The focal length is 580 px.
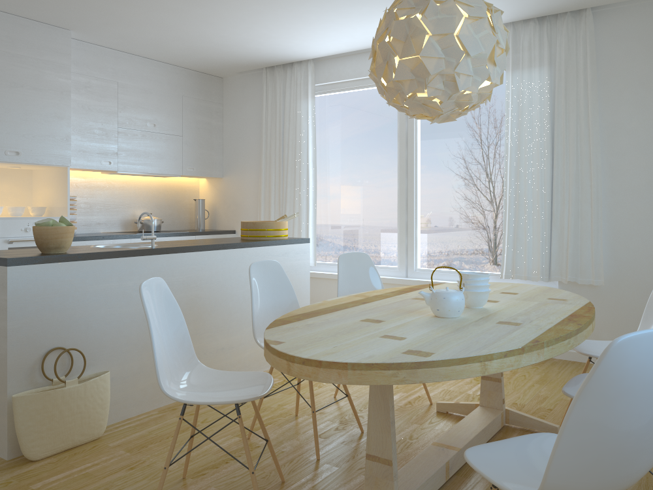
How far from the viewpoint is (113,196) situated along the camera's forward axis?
5905mm

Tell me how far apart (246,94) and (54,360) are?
163 inches

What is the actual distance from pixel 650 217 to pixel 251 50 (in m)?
3.71

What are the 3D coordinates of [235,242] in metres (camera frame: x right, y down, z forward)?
(-0.63, -0.02, 4.02)

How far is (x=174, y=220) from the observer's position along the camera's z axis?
6.58 m

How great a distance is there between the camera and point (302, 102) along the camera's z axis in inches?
230

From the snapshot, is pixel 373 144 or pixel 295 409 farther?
pixel 373 144

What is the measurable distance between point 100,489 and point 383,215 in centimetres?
366

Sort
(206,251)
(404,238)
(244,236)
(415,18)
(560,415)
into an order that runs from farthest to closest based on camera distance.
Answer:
(404,238) > (244,236) > (206,251) > (560,415) > (415,18)

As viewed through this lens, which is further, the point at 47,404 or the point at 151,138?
the point at 151,138

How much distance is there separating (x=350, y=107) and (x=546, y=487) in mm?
4759

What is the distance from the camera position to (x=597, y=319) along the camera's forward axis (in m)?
4.46

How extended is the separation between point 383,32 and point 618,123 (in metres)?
2.62

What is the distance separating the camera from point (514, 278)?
184 inches

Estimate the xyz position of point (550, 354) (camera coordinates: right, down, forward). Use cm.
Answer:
(78, 38, 203)

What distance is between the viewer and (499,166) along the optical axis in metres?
4.90

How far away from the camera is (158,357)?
221 cm

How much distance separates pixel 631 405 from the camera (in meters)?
1.37

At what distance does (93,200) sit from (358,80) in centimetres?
288

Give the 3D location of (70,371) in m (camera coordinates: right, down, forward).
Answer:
(-1.31, 0.64, 2.99)

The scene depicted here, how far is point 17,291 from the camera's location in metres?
2.77

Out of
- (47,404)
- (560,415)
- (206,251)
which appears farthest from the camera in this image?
(206,251)

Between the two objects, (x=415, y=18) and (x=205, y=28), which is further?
(x=205, y=28)
